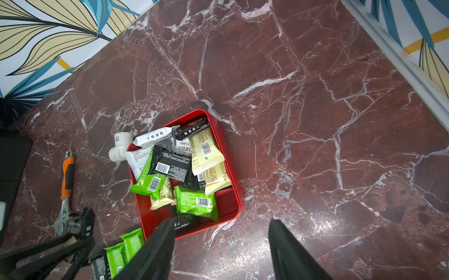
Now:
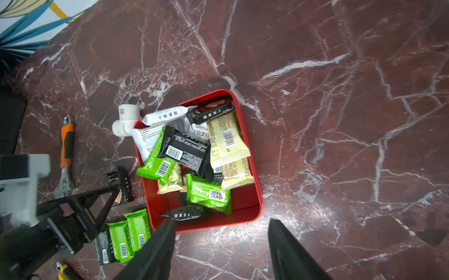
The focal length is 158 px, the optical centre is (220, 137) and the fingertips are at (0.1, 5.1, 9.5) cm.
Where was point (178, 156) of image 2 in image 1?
[166, 170]
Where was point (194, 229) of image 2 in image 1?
[186, 238]
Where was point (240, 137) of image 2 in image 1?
[216, 146]
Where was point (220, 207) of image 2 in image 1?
[207, 213]
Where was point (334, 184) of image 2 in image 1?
[304, 179]
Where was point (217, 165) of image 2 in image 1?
[198, 172]
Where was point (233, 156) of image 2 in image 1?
[211, 162]
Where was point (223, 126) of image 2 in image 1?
[202, 139]
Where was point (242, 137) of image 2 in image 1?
[218, 146]
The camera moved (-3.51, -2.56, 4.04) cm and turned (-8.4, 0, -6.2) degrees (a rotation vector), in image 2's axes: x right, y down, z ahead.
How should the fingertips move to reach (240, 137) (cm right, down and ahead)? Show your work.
Same point in image 1: (216, 146)
Lens distortion: small
Without the rotation = (216, 146) rotated by (8.4, 0, 6.2) degrees = (216, 122)
Shift in x = 216 - 240 = -24 px
Pixels from centre = 216 - 220 = -4 px
Depth = (focal length * move right - pixels from centre * move ahead) / shift = (158 * (-3.51) - (-4) * 4.04) / (-24) = (-554.58 - (-16.16)) / (-24) = -538.42 / (-24) = 22.4 cm
Right of the camera = (x - centre x) * depth / focal length = (240 - 220) * 22.4 / 158 = 2.8 cm
Down from the camera = (y - centre y) * depth / focal length = (137 - 137) * 22.4 / 158 = 0.0 cm
Offset = (right, down, depth) - fingertips = (2.8, 0.0, 22.4) - (0.1, 5.1, 9.5) = (2.7, -5.1, 12.9) cm
Would closing now pinch that exact spot? no
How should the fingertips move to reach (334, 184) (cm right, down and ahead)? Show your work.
Same point in image 1: (304, 179)
Lens distortion: small
Without the rotation = (304, 179) rotated by (8.4, 0, 6.2) degrees = (298, 163)
Shift in x = 298 - 334 = -36 px
Pixels from centre = 298 - 220 = 78 px
Depth = (focal length * move right - pixels from centre * move ahead) / shift = (158 * (-3.51) - 78 * 4.04) / (-36) = (-554.58 - 315.12) / (-36) = -869.7 / (-36) = 24.2 cm
Right of the camera ~ 17.4 cm
Down from the camera ~ 6.8 cm
Offset = (right, down, depth) - fingertips = (17.4, 6.8, 24.2) - (0.1, 5.1, 9.5) = (17.3, 1.7, 14.7) cm
Would closing now pinch that exact spot? no
